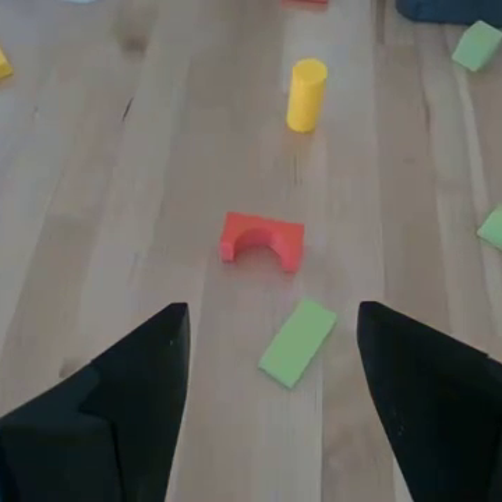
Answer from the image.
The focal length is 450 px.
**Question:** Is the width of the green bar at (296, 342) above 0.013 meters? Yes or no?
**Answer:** yes

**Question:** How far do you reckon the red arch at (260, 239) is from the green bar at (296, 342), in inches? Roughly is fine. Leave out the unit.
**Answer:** 3

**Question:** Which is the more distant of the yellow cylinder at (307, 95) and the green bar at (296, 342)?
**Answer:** yellow cylinder

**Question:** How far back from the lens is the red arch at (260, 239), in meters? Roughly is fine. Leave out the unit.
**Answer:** 0.36

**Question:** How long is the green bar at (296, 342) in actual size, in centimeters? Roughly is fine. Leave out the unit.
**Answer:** 6

